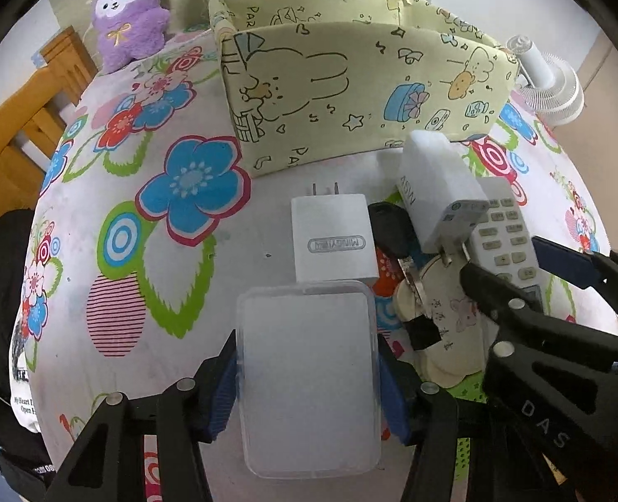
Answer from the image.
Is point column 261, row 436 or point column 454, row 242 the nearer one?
point column 261, row 436
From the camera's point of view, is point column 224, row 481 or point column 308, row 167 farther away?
point column 308, row 167
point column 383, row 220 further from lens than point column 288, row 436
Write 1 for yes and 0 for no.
1
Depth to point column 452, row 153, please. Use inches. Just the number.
5
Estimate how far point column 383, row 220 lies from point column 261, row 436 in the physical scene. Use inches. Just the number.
5
